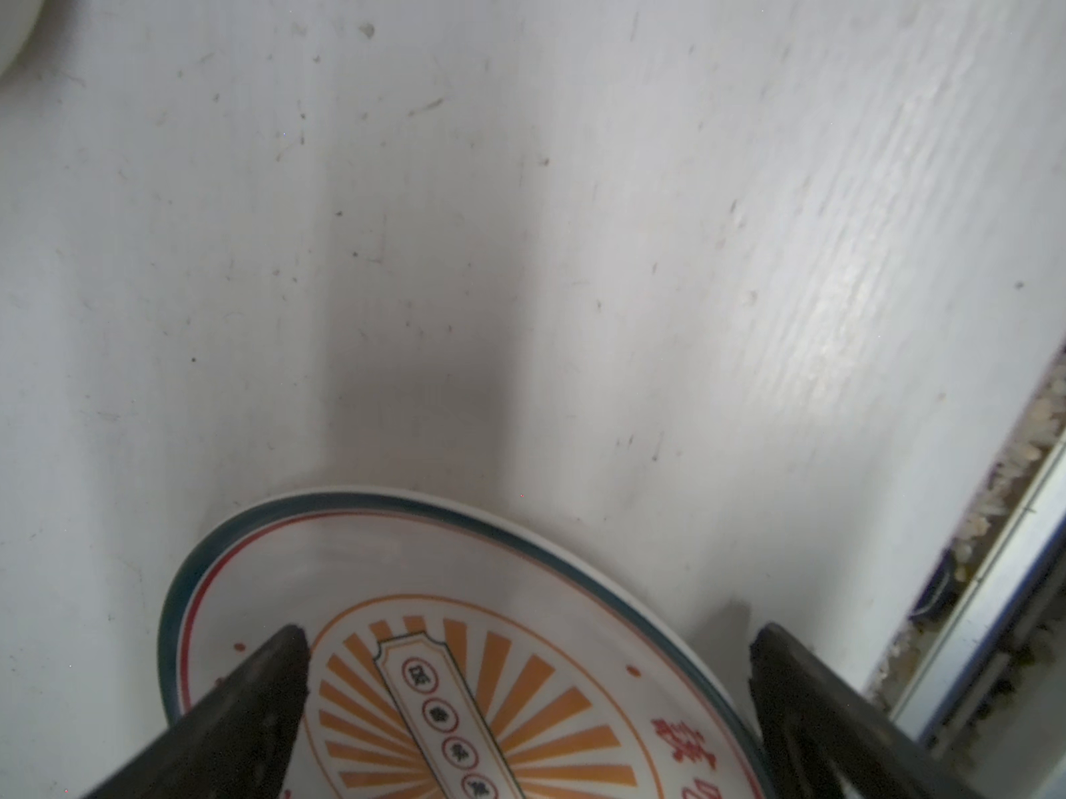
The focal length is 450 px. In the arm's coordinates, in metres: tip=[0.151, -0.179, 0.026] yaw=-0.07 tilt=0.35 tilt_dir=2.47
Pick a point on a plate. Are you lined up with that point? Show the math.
Plate: pixel (500, 680)
Where the gripper would land: (539, 601)
Error right in the image ≈ -0.010 m
Error up in the image ≈ -0.025 m
Image right, in the arm's axes = (cos(yaw), sin(yaw)) = (cos(-0.07), sin(-0.07)) = (0.998, -0.070)
Image up, in the arm's axes = (-sin(yaw), cos(yaw)) = (0.070, 0.998)
Move = error right × image right + error up × image up = -0.010 × (0.998, -0.070) + (-0.025) × (0.070, 0.998) = (-0.012, -0.024) m
Target = tip + move = (0.151, -0.179) + (-0.012, -0.024) = (0.139, -0.203) m
Length of the move = √((-0.012)² + (-0.024)²) = 0.027 m
Lined up (within 0.02 m)? 0.027 ≥ 0.02, so no
